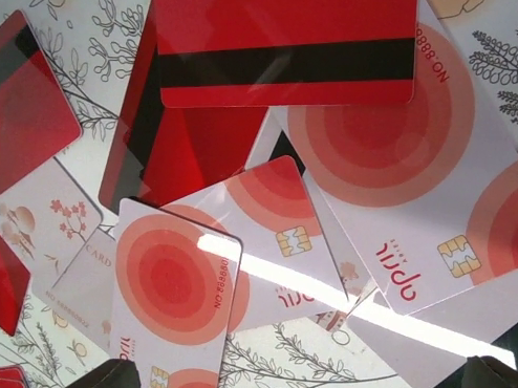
**Question:** Toward which side of the image, left or right, must the ringed card at (178,259) move to be horizontally centred?
**Answer:** right

**Question:** Should the red card at (283,35) go down or up in the frame in order to reach the ringed card at (178,259)?
**Answer:** down

**Question:** Relative to the red card at (283,35), is the ringed card at (178,259) on the left or the right in the image?
**Answer:** left

**Question:** fingertips short of the red card at (283,35) after moving the gripper 180 millimetres forward? Reply YES or NO.
**Answer:** NO

